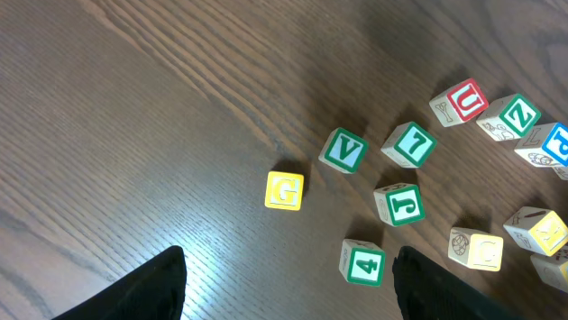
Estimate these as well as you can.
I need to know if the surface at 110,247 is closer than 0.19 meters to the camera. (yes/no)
no
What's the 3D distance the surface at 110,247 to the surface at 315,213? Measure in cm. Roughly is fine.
About 19 centimeters, straight-line.
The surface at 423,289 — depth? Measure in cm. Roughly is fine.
8 centimeters or so.
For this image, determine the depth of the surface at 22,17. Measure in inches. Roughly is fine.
I'd say 11 inches.
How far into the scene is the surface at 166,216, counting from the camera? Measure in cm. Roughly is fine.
The surface at 166,216 sits about 27 centimeters away.
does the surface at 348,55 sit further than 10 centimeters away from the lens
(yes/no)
yes
